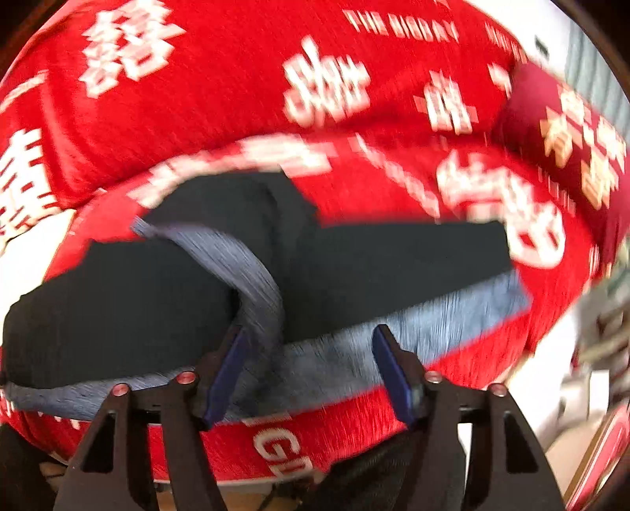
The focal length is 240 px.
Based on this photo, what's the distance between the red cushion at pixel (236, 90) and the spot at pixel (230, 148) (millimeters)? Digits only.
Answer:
123
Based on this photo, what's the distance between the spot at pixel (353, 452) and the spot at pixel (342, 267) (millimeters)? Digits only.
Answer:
152
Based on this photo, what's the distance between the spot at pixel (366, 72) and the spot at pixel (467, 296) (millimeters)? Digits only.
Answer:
477
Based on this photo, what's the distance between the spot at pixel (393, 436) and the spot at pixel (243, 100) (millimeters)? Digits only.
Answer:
531
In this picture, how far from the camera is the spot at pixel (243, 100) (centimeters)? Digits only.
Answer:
36.5
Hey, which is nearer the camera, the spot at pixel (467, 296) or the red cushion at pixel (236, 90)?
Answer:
spot at pixel (467, 296)
